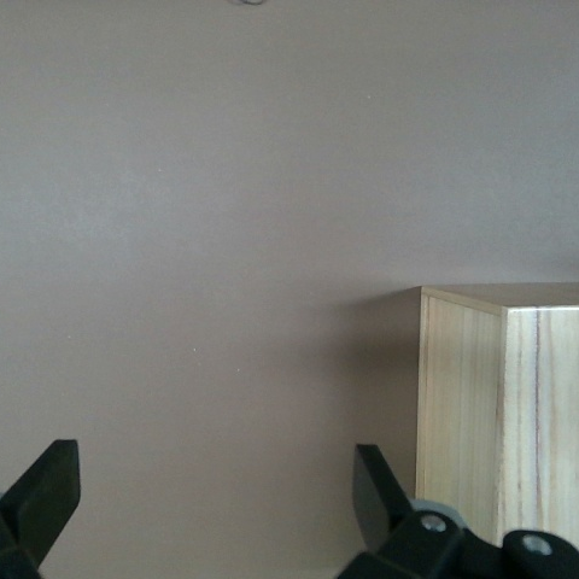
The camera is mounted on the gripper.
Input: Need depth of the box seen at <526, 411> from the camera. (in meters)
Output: 0.430m
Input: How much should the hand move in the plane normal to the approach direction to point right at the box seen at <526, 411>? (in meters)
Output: 0.270m right and 0.070m down
